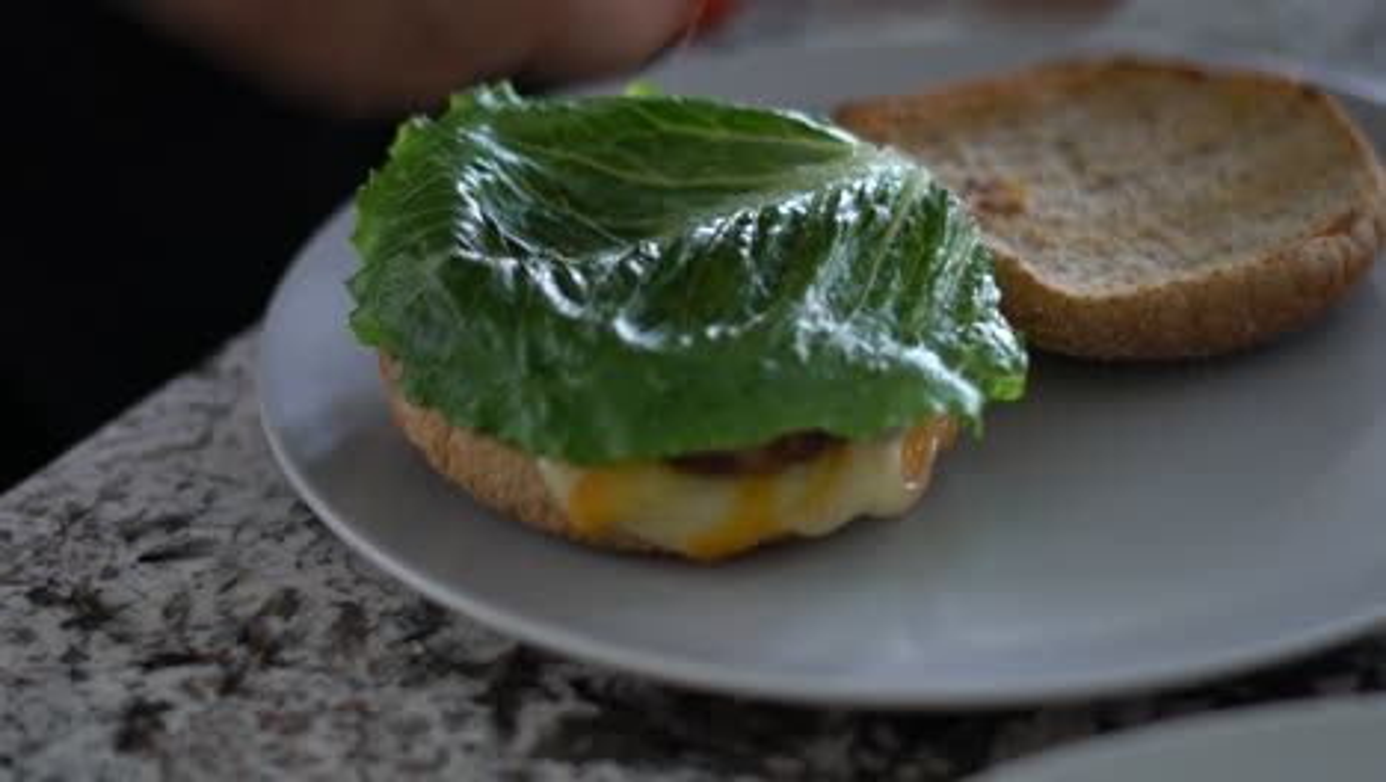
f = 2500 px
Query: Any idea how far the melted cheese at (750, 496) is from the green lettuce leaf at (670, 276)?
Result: 4.3 centimetres
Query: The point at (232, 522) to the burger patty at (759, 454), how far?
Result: 11.2 centimetres
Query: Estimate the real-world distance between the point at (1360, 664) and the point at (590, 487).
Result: 13.3 centimetres
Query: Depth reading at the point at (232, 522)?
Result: 47.6 centimetres
